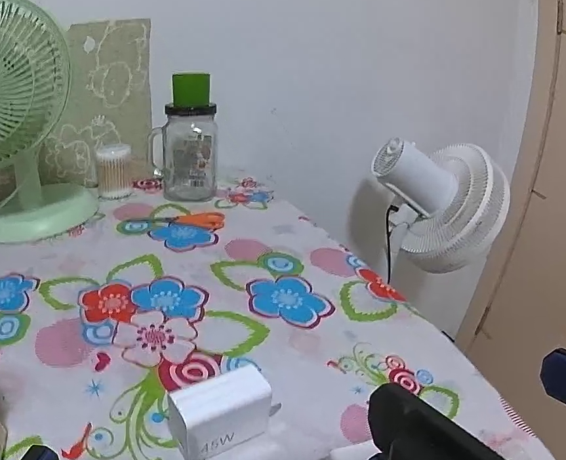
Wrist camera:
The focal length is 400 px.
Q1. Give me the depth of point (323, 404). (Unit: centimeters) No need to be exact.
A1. The camera is 26 cm from point (323, 404).

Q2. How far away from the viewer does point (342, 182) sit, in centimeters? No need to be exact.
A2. It's about 88 cm away.

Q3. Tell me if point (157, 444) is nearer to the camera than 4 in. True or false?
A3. false

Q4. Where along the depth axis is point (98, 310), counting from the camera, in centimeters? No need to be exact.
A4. Somewhere near 33 cm.

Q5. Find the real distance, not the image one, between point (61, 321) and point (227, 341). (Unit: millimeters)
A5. Around 149 mm.

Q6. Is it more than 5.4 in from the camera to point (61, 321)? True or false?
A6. true

